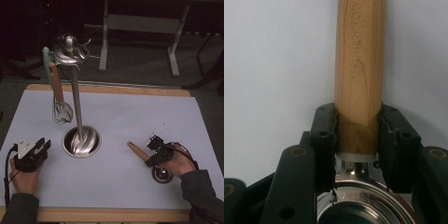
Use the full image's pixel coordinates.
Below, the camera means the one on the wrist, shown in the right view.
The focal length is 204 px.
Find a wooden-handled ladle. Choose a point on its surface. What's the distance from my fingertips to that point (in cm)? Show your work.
Where the fingertips would meet: pixel (351, 123), depth ≈ 11.2 cm
Wooden-handled ladle: pixel (358, 70), depth ≈ 8.7 cm
Ahead = object depth − fingertip depth = 8.7 − 11.2 = -2.5 cm
Right of the fingertips ≈ 0.1 cm
Down from the fingertips ≈ -2.4 cm
Distance = √(ahead² + right² + down²) = √((-2.5)² + 0.1² + (-2.4)²) = 3.5 cm
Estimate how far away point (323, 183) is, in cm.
7.9
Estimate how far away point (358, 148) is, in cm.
9.1
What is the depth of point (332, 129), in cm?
8.0
